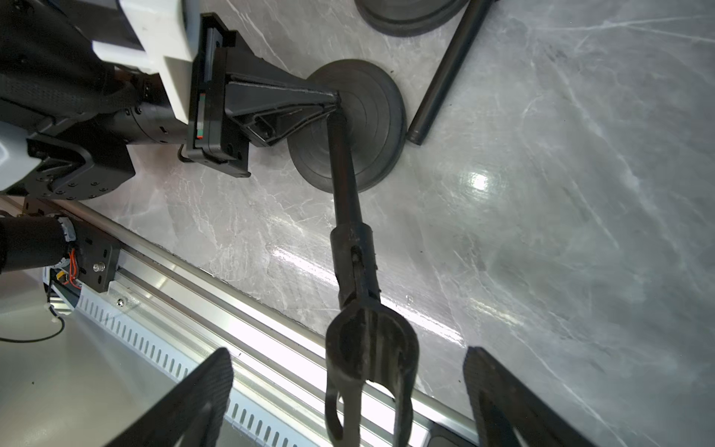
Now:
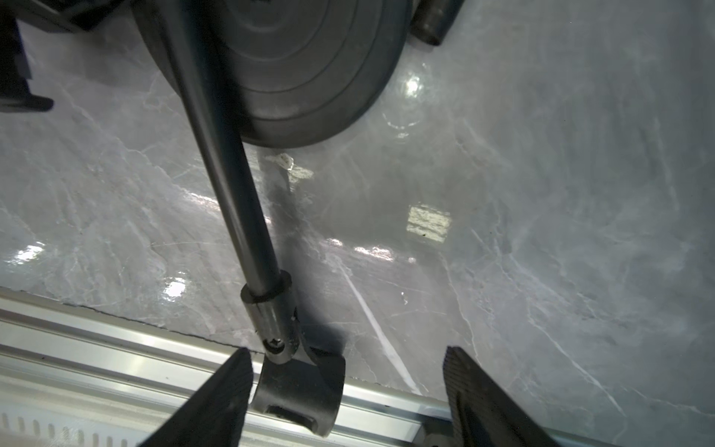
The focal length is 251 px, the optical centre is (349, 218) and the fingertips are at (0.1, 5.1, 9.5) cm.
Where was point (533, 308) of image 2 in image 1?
[512, 320]
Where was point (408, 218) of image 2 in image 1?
[410, 240]
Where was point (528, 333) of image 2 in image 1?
[513, 344]
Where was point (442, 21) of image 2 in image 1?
[419, 135]
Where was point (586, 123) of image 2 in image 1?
[522, 184]
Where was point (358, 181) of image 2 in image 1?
[380, 215]
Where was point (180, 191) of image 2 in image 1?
[286, 216]
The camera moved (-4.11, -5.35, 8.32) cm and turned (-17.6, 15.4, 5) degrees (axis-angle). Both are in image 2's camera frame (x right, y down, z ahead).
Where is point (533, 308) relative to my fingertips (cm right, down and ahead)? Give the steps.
Match in image 1: (512, 320)
Lens distortion: small
Corrected for the turn = (512, 320) rotated by (17.6, -15.4, -5) degrees = (426, 222)
Shift in x = 426 - 533 = -107 px
Pixels from centre = 426 - 349 = 77 px
Depth = (focal length * move right - pixels from centre * move ahead) / shift = (251 * (-4.11) - 77 * 8.32) / (-107) = (-1031.61 - 640.64) / (-107) = -1672.25 / (-107) = 15.6 cm
Right of the camera ~ 11.4 cm
Down from the camera ~ 5.2 cm
From the fingertips = (right, down, depth) - fingertips = (11.4, 5.2, 15.6) - (0.1, 5.1, 9.5) = (11.3, 0.1, 6.1) cm
Between the fingers? no
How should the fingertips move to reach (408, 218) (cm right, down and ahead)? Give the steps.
Match in image 1: (410, 240)
Lens distortion: small
Corrected for the turn = (410, 240) rotated by (17.6, -15.4, -5) degrees = (340, 160)
Shift in x = 340 - 408 = -68 px
Pixels from centre = 340 - 349 = -9 px
Depth = (focal length * move right - pixels from centre * move ahead) / shift = (251 * (-4.11) - (-9) * 8.32) / (-68) = (-1031.61 - (-74.88)) / (-68) = -956.73 / (-68) = 14.1 cm
Right of the camera = (x - centre x) * depth / focal length = (408 - 349) * 14.1 / 251 = 3.3 cm
Down from the camera = (y - centre y) * depth / focal length = (218 - 218) * 14.1 / 251 = 0.0 cm
From the fingertips = (right, down, depth) - fingertips = (3.3, 0.0, 14.1) - (0.1, 5.1, 9.5) = (3.2, -5.1, 4.6) cm
Between the fingers? no
